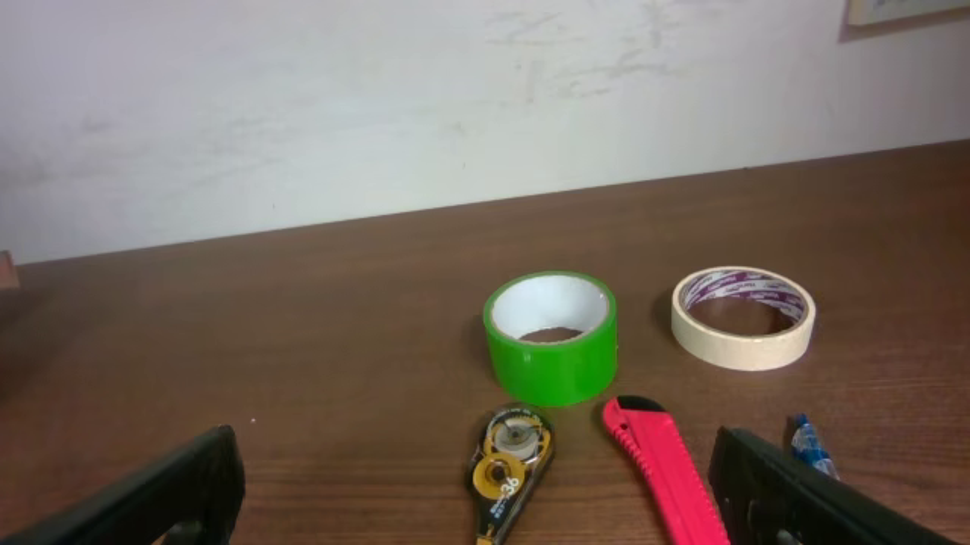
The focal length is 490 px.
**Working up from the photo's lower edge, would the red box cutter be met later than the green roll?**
no

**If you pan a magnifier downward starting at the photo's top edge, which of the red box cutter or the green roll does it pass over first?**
the green roll

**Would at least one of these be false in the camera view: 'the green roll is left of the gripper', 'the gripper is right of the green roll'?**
yes

